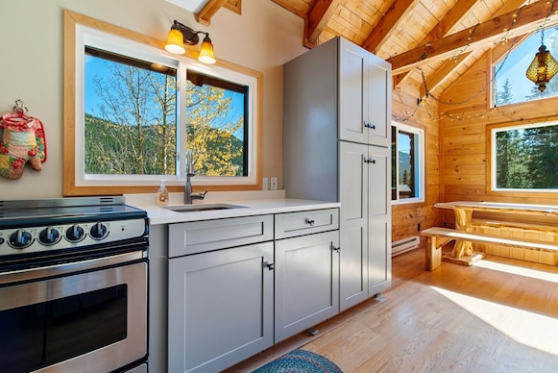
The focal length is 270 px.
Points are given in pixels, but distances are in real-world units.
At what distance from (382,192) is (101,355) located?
2315 mm

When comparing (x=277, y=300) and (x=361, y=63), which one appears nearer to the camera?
(x=277, y=300)

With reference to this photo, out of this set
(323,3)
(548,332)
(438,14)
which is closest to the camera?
(548,332)

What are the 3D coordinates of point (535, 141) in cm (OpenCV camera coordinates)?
(382, -67, 406)

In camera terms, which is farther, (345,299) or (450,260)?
(450,260)

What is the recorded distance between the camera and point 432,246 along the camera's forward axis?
11.1 ft

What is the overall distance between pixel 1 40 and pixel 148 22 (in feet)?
2.61

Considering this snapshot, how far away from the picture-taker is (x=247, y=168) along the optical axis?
7.96ft

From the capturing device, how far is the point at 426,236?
3.42m

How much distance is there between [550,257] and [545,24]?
2.89 meters

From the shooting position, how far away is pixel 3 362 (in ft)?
3.13

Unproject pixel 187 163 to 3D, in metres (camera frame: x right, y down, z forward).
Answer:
(-0.68, -0.17, 1.99)

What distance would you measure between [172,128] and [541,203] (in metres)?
5.04

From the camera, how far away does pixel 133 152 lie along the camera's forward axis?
187 cm

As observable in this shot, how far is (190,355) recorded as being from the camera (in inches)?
54.4

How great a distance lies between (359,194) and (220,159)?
1.23m

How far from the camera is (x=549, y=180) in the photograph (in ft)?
12.9

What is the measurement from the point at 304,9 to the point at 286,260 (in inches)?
99.3

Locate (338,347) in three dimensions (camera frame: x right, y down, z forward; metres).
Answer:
(0.40, 1.09, 1.84)

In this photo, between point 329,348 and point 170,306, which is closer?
point 170,306

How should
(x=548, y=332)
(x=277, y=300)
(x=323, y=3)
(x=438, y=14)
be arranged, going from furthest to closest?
1. (x=438, y=14)
2. (x=323, y=3)
3. (x=548, y=332)
4. (x=277, y=300)

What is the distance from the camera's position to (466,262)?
3.62 metres

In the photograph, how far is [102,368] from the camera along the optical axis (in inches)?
44.8
